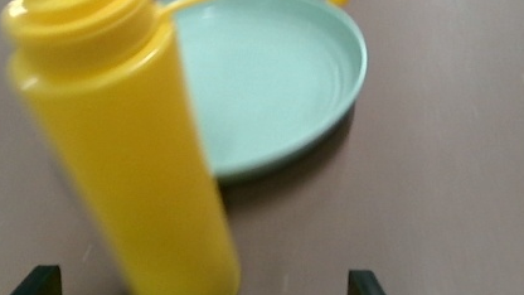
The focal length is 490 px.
> Suppose the image is cut down the middle and the two halves trade places. Would the bottle at (96, 77) then sit in the right-hand half?
yes
> If you faced the camera, which of your ears, left or right, would be nearer to the bottle at (96, 77)?
right
